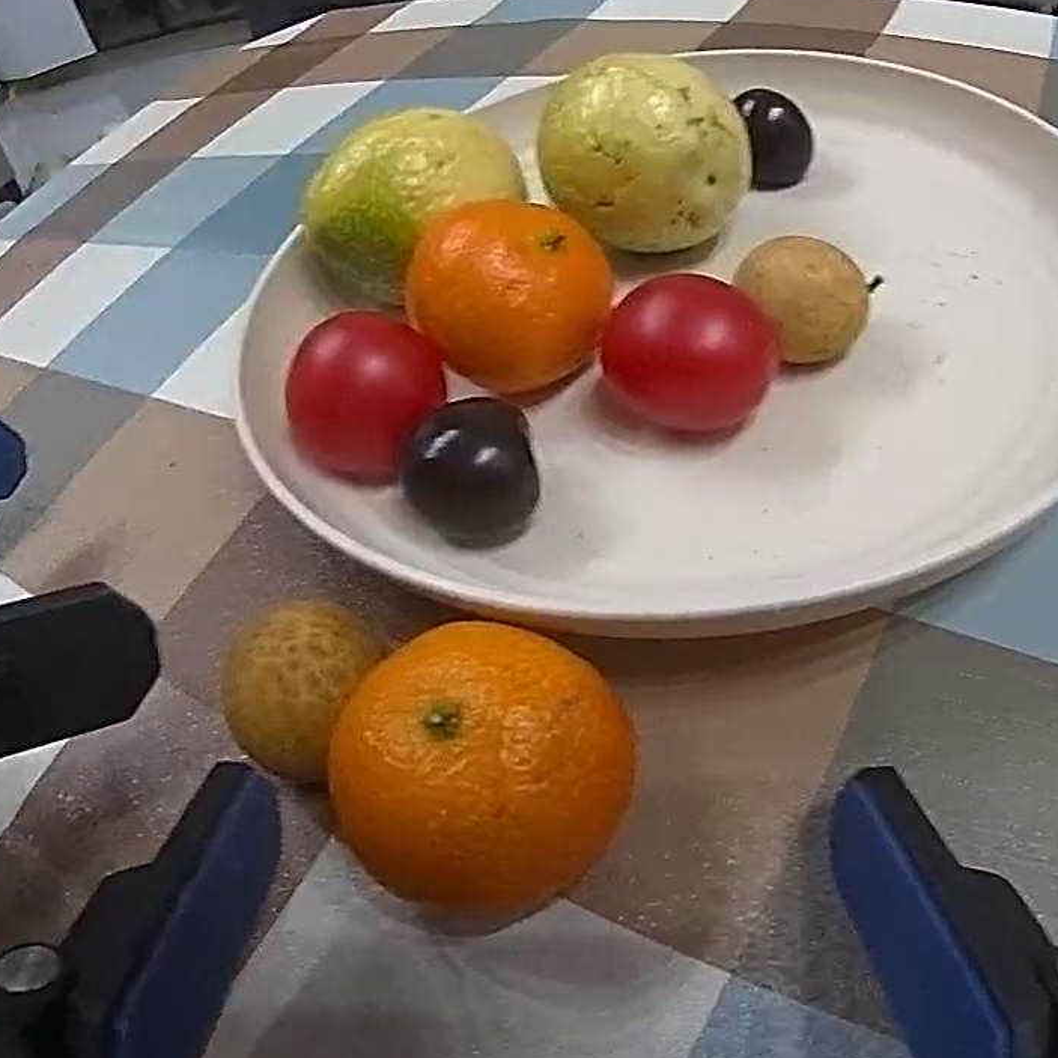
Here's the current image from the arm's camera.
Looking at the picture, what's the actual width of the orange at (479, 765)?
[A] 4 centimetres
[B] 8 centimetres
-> A
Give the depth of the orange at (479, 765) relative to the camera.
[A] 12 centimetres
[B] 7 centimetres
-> A
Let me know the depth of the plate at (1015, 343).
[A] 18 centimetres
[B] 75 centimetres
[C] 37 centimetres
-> A
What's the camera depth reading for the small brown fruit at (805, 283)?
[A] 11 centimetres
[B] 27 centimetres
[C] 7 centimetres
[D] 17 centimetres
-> D
